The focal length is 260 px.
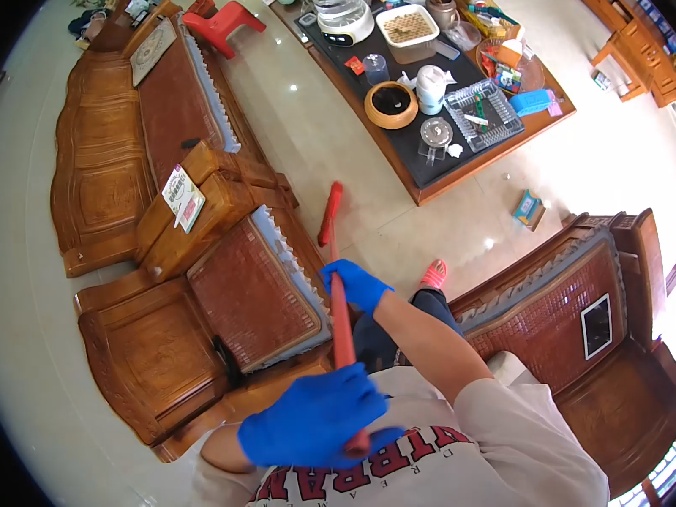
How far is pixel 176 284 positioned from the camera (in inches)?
40.45

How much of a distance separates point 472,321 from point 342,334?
2.116ft

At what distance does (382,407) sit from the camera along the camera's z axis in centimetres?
18.3

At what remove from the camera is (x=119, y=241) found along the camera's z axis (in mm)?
885

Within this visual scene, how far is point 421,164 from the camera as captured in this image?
0.63 metres

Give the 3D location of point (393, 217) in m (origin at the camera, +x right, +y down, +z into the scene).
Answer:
(0.259, -0.170, 1.204)

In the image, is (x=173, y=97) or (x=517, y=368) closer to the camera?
(x=517, y=368)

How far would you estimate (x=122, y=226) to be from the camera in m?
0.89

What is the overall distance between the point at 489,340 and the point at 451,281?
0.45m

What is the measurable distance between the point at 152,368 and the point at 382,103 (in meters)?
1.24

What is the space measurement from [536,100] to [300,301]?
1.01 metres

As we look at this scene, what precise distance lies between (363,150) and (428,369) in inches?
42.06

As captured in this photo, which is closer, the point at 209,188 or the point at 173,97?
the point at 209,188

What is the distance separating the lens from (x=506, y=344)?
2.358 feet

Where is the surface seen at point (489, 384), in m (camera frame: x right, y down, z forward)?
(0.176, 0.158, 0.242)

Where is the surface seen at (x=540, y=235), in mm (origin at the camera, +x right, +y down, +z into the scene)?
(995, -83, 1001)

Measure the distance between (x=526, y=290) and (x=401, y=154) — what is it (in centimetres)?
61.9

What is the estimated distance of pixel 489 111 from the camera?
0.55m

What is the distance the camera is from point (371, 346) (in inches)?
27.84

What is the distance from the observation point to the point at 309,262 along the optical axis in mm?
1154
